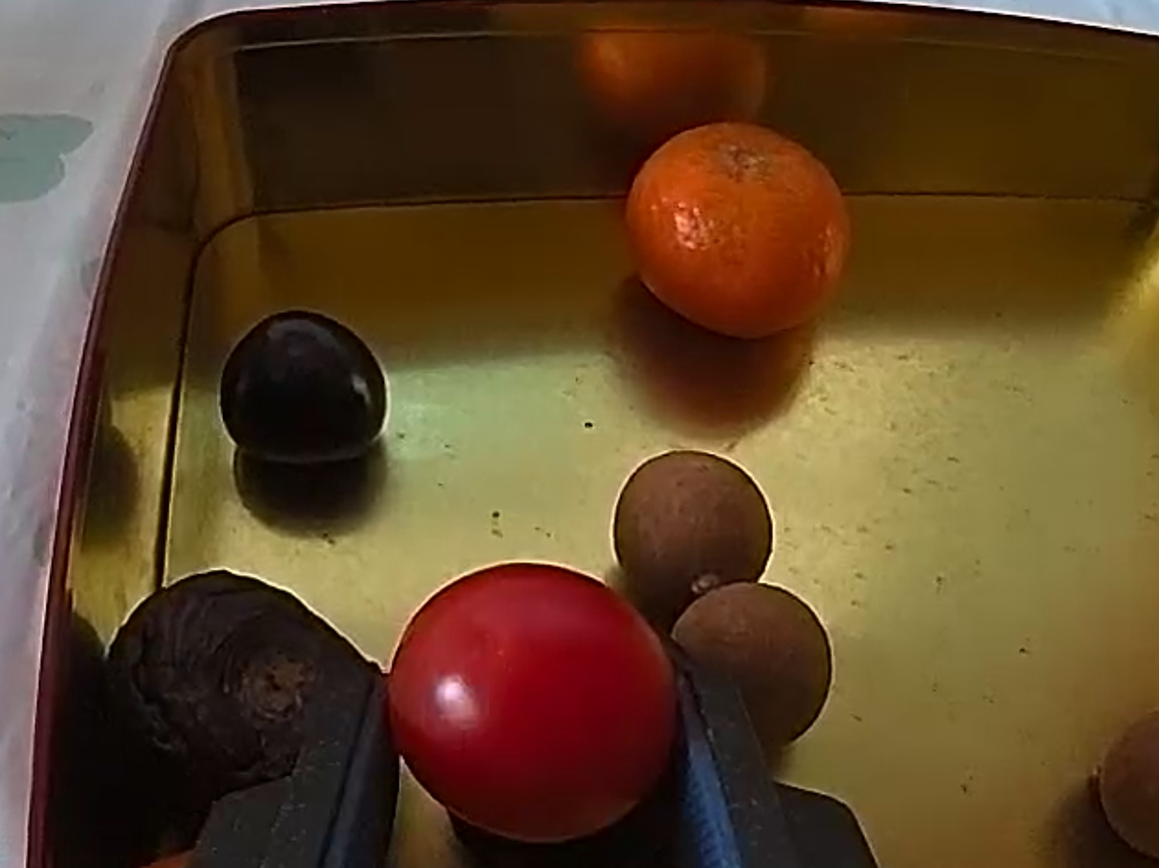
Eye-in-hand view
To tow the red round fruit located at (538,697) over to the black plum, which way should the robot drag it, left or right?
left
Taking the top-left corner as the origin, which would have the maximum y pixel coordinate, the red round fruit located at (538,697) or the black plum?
the red round fruit
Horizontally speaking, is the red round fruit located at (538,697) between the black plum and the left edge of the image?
no
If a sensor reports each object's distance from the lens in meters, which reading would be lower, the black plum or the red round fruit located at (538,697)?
the red round fruit
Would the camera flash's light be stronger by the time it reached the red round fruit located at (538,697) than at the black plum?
yes
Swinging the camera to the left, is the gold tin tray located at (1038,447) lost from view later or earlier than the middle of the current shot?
earlier
